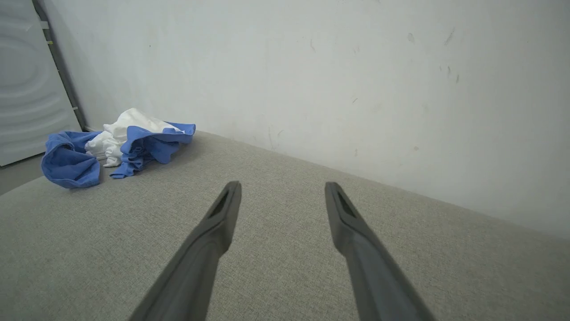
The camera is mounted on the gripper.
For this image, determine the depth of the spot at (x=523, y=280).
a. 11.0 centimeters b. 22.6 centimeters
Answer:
b. 22.6 centimeters
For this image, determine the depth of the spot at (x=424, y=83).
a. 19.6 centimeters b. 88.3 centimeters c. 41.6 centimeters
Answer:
c. 41.6 centimeters
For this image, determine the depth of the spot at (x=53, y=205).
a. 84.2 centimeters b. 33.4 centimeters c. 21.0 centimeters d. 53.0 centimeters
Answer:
b. 33.4 centimeters
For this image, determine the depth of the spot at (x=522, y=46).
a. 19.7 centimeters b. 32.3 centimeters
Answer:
b. 32.3 centimeters
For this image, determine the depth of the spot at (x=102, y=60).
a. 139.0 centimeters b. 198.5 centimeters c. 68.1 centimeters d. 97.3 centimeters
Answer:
d. 97.3 centimeters
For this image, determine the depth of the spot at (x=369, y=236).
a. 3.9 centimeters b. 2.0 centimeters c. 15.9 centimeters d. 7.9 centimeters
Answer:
d. 7.9 centimeters
